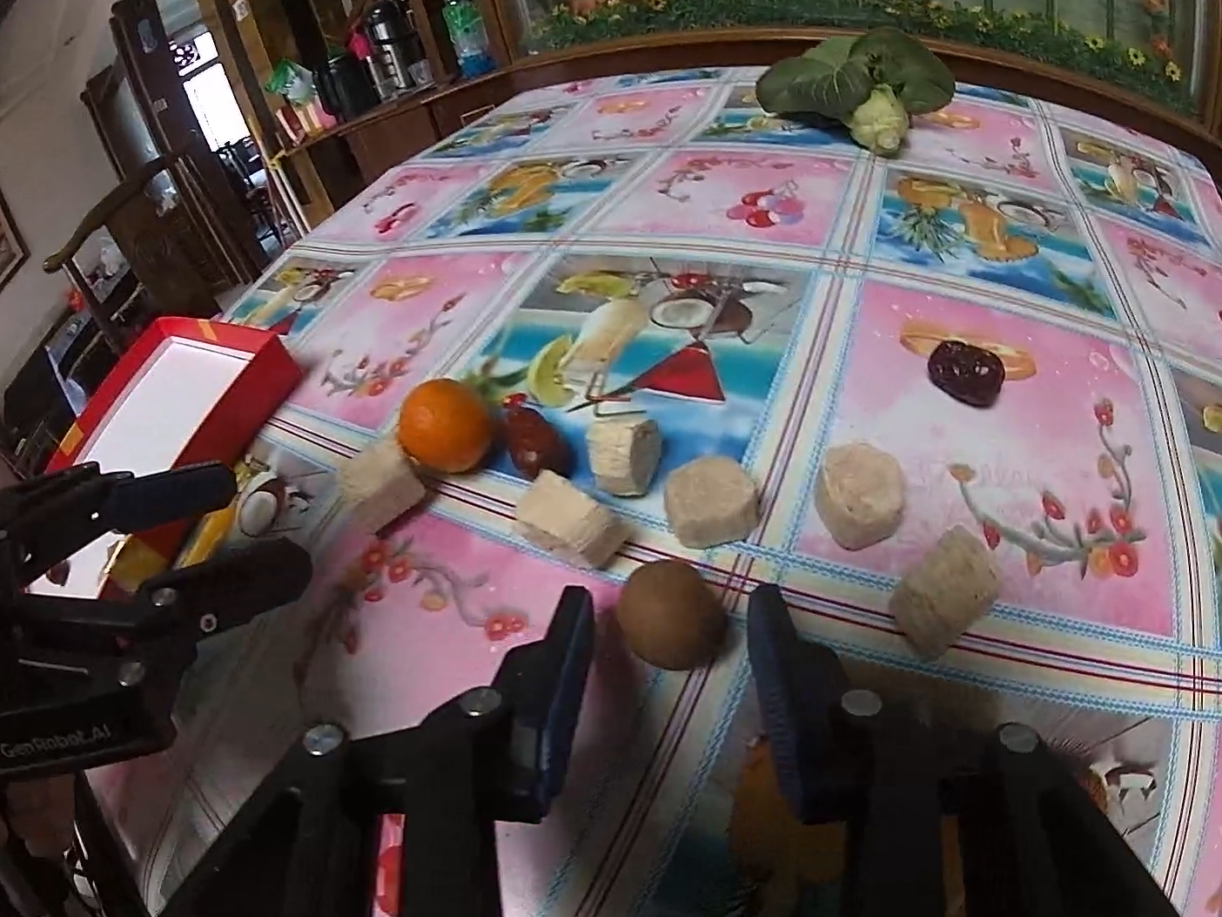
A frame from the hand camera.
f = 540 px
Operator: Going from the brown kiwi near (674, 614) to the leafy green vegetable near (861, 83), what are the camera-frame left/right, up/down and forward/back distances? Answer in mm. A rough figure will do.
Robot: Right by 125mm, up by 282mm and forward by 155mm.
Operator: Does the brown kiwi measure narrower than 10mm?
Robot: No.
